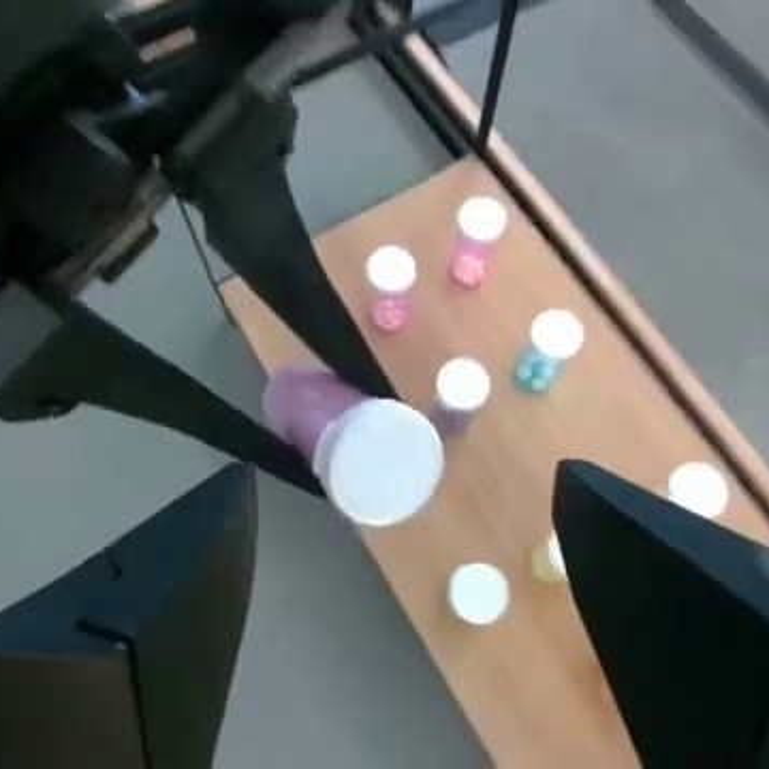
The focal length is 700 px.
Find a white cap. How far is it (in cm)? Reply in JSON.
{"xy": [477, 590], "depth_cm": 31.2}
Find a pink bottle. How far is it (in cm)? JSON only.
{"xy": [481, 216], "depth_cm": 38.1}
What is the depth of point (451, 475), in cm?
39.4
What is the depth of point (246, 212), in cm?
15.9
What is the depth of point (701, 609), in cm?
7.0
